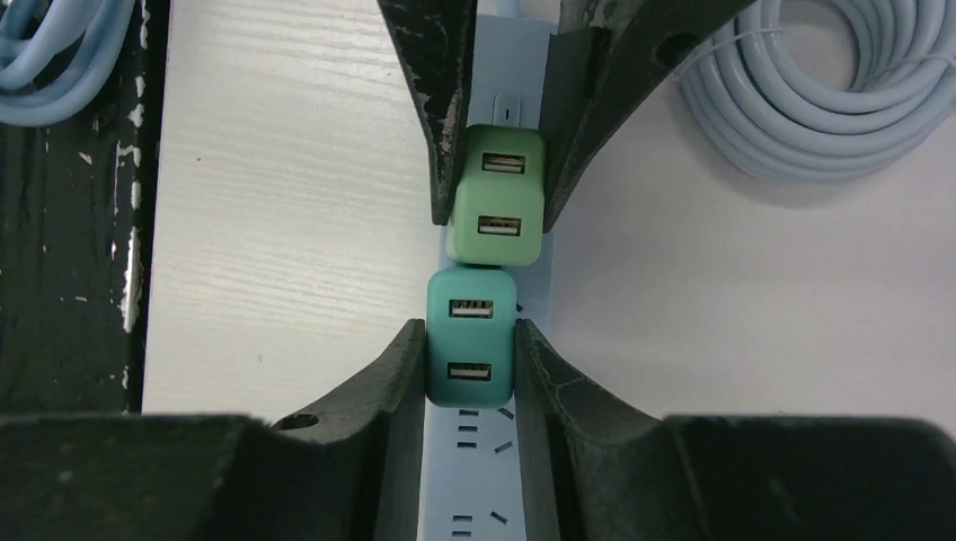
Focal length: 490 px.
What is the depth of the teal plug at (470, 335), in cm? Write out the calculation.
Real size: about 3.9 cm
Endpoints: (468, 406), (473, 268)
Apparent size = sqrt((473 - 468)^2 + (406 - 268)^2) = 138 px
Distance from the camera = focal length * real size / apparent size = 490 * 3.9 / 138 = 13.8 cm
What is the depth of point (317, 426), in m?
0.071
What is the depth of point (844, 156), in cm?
17.9
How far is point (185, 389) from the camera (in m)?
0.224
